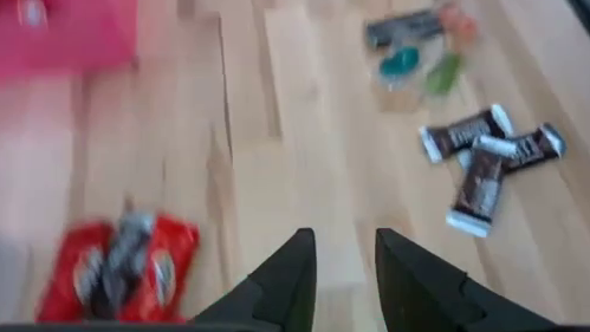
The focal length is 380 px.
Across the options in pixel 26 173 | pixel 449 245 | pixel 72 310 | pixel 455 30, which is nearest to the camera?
pixel 72 310

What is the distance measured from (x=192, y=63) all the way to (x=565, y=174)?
1.119ft

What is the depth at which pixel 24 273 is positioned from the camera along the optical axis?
27.6 cm

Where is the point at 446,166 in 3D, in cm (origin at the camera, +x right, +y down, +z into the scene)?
(12.5, 0.0, 31.0)

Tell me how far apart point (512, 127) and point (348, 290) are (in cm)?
20.1

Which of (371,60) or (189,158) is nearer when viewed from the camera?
(189,158)

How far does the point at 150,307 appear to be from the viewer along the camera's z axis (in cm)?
25.0

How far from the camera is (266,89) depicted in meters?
0.350

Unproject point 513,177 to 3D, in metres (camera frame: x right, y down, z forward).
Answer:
(0.178, 0.010, 0.302)

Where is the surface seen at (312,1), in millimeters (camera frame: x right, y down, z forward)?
(19, -170, 400)

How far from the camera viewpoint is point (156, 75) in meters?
0.361

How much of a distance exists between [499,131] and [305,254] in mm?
287

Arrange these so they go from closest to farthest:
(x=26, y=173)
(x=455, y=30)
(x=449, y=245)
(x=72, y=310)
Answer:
(x=72, y=310)
(x=449, y=245)
(x=26, y=173)
(x=455, y=30)

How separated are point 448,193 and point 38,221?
320 millimetres

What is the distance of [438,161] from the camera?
31.0cm

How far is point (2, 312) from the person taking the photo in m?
0.252

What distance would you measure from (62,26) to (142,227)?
0.174 meters

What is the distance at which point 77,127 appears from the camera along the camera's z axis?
0.337 metres

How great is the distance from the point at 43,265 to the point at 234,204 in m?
0.144

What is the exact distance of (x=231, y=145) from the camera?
32.4 centimetres

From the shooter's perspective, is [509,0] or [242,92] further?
[509,0]

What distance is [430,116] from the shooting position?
332 millimetres

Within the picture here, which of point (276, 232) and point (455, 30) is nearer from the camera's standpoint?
point (276, 232)
